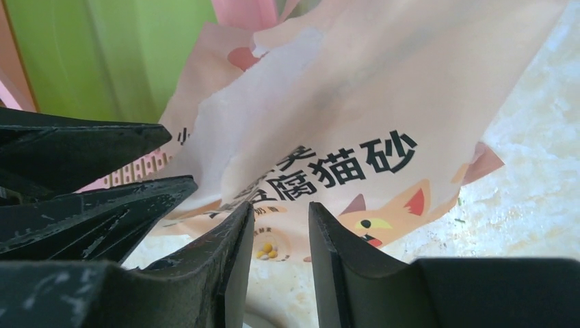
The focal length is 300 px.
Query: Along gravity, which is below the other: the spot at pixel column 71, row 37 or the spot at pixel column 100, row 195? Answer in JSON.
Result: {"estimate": "spot at pixel column 71, row 37"}
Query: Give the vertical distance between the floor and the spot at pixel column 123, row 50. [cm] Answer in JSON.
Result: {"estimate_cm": 0}
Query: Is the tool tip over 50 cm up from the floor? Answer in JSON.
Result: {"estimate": false}
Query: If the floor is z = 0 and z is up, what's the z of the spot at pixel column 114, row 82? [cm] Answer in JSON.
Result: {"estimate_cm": 0}
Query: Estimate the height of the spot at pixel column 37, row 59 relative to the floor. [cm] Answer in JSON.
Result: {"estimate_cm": 7}
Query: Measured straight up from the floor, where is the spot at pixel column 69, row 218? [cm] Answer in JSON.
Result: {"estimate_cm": 25}
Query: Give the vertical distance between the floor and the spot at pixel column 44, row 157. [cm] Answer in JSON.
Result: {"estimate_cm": 22}
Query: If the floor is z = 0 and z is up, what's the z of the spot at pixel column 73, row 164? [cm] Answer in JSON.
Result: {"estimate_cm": 21}
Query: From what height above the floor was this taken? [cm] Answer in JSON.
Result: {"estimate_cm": 33}
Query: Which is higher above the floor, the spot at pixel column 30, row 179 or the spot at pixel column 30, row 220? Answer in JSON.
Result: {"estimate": "spot at pixel column 30, row 220"}
